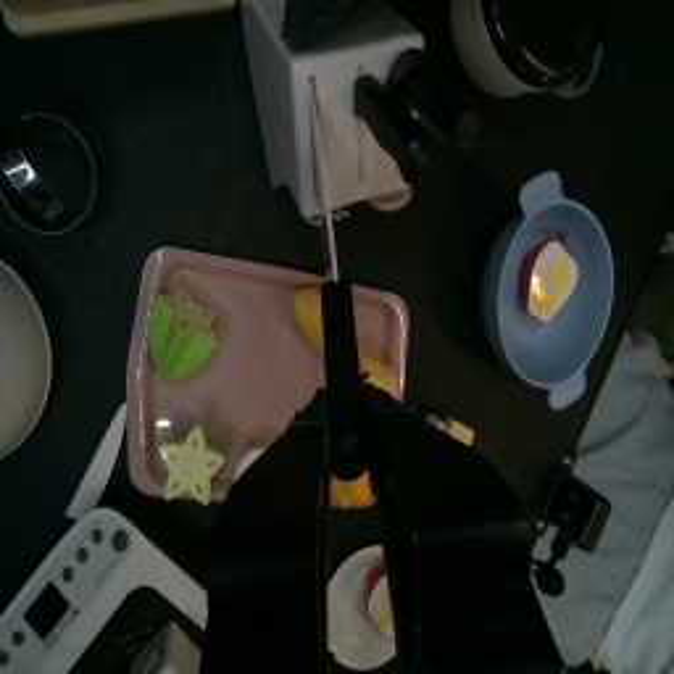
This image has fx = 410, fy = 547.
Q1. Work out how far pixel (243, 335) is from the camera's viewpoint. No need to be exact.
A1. 338 mm

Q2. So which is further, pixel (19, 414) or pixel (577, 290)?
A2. pixel (577, 290)

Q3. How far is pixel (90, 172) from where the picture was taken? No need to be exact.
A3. 294 mm

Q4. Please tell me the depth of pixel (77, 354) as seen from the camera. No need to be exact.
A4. 309 mm

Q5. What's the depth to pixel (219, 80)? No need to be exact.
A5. 311 mm

